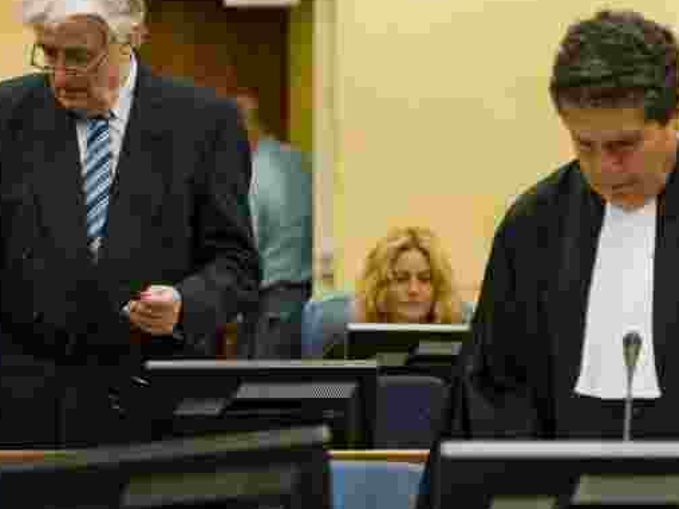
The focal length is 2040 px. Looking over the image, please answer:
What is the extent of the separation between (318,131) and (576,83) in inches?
225

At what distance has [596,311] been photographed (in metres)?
3.22

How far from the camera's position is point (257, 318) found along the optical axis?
8.74 metres

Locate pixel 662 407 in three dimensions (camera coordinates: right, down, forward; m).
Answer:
(0.50, 0.24, 3.16)

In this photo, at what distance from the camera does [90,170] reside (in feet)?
14.3

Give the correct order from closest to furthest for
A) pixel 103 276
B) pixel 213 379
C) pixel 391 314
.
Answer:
1. pixel 213 379
2. pixel 103 276
3. pixel 391 314

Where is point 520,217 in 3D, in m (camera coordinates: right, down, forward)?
(0.29, -0.06, 3.32)

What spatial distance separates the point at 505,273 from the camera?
3.31 m

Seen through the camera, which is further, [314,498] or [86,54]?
[86,54]

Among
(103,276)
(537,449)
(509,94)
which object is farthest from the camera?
(509,94)

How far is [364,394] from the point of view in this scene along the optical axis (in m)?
3.78

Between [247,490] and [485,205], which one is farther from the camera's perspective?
[485,205]

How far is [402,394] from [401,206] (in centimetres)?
403

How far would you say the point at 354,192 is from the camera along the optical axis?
340 inches

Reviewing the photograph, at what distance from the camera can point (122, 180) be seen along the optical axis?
4335mm

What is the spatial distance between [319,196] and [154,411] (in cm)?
514

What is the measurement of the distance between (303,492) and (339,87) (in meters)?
6.21

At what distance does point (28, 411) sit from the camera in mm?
4343

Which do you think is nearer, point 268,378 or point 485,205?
point 268,378

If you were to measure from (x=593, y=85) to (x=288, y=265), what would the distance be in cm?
582

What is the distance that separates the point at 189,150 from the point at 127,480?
2.04 meters

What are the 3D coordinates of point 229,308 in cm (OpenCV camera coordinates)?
(-23, 12, 435)

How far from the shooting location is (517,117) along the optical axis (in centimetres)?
866
